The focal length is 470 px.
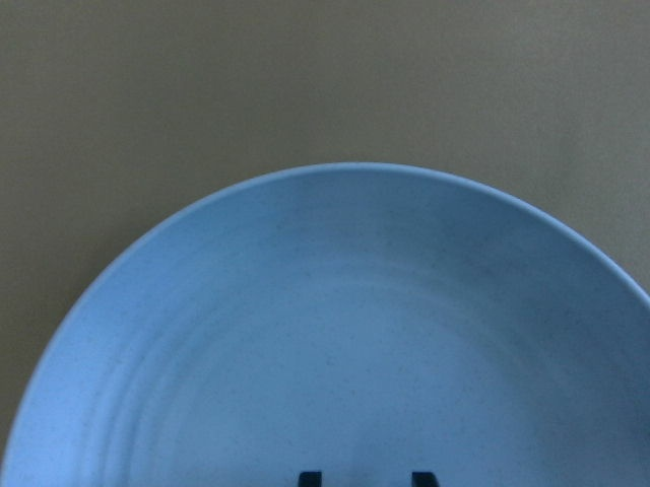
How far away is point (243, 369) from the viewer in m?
0.171

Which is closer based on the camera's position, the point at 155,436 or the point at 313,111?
the point at 155,436

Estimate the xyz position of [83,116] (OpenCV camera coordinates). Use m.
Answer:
(-0.103, -0.054, 0.199)

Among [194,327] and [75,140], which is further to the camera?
[75,140]

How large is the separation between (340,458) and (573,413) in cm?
8.0

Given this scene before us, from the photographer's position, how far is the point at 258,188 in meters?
0.154

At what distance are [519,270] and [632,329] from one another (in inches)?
1.44

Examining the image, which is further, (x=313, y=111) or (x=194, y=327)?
(x=313, y=111)

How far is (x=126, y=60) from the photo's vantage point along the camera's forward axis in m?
0.202

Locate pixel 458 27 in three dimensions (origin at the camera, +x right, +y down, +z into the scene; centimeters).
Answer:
(5.3, -8.7, 19.0)

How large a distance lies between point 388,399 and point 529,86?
131 millimetres

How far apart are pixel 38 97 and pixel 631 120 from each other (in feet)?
0.794

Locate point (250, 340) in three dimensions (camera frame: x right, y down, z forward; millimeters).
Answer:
(-28, 36, 172)

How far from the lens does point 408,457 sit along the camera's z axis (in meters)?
0.163

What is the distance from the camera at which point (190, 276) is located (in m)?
0.163

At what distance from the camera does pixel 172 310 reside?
0.543 ft

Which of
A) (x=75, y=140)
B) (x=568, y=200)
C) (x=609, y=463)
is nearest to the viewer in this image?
(x=609, y=463)

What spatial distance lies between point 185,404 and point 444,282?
0.103 m

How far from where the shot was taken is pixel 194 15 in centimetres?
20.2

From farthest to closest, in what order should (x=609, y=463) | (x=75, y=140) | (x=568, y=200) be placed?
(x=75, y=140) → (x=568, y=200) → (x=609, y=463)

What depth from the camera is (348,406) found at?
16.7 cm

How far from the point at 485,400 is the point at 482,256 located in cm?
5.0

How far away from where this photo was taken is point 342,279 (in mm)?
172
